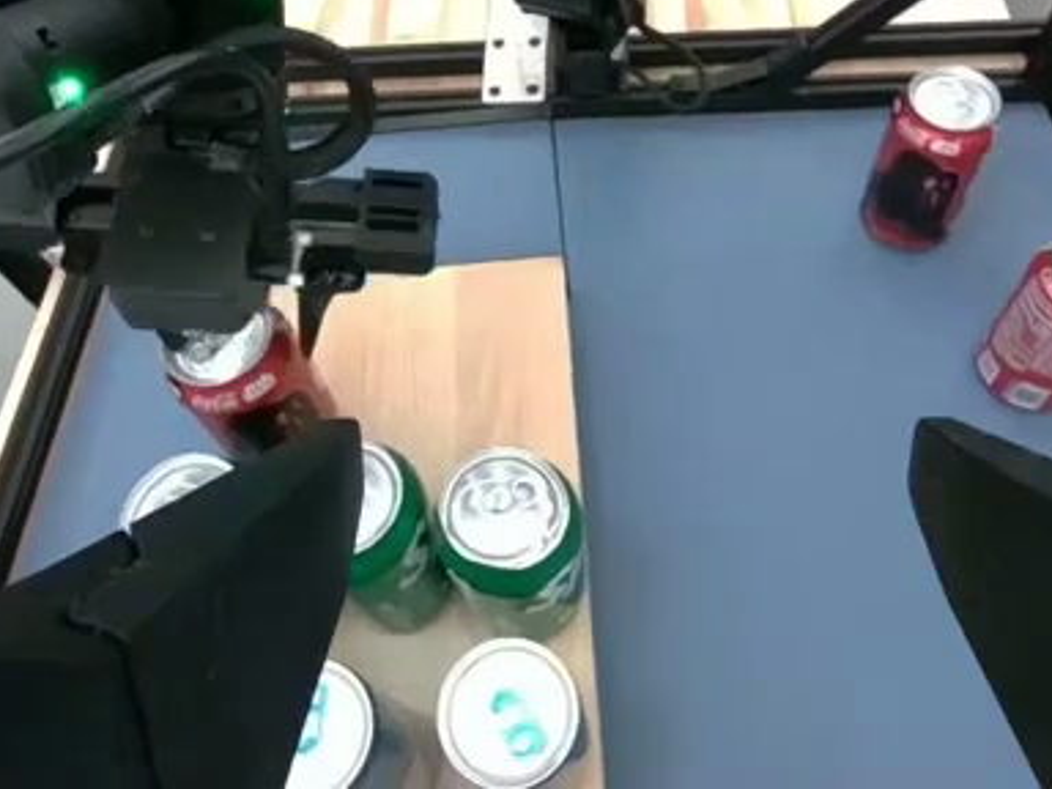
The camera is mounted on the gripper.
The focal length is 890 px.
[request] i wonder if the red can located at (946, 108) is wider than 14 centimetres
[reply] no
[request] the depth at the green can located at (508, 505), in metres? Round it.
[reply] 0.37 metres
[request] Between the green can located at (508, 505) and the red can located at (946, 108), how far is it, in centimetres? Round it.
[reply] 37 centimetres
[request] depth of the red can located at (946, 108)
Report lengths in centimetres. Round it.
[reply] 54 centimetres
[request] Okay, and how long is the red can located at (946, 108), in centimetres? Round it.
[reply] 12 centimetres
